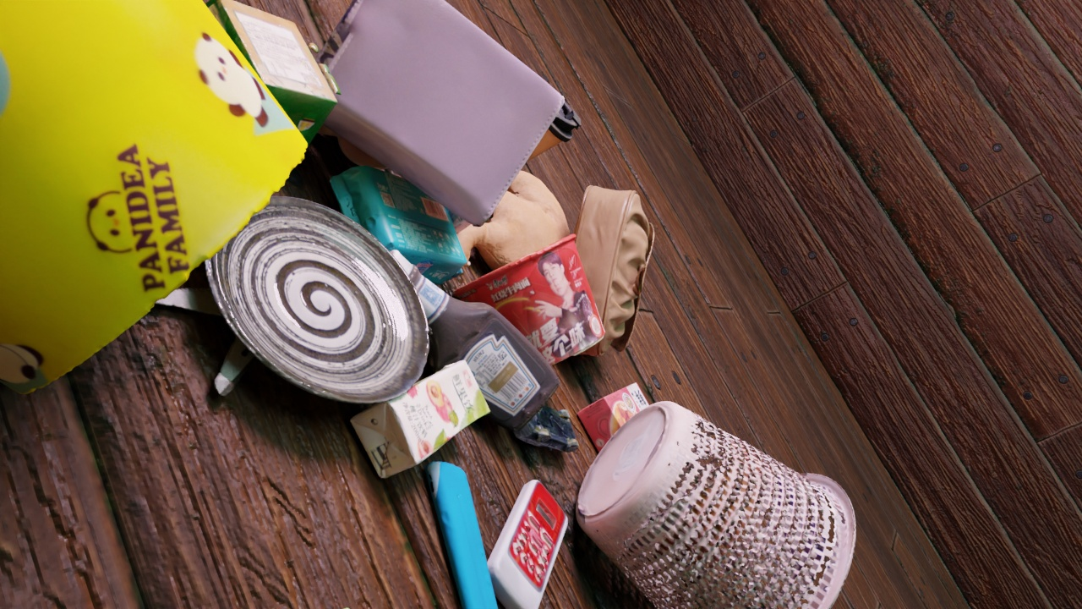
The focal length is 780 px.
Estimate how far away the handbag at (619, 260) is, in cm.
94.7
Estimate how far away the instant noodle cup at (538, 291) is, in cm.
78.7
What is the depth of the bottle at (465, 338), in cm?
68.8
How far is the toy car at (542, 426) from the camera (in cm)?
77.0
